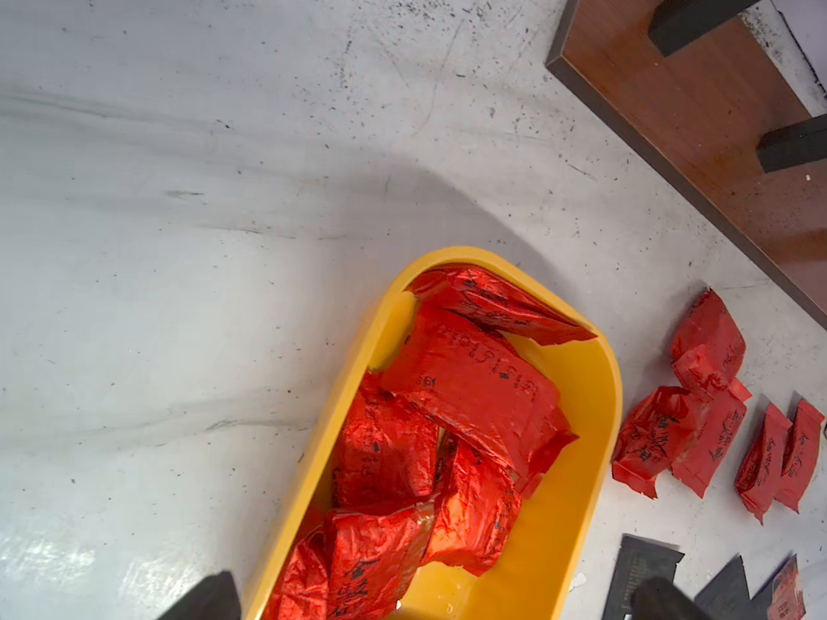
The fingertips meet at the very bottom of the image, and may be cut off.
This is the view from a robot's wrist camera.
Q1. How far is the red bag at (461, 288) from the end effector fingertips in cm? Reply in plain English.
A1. I'd put it at 14.8 centimetres.

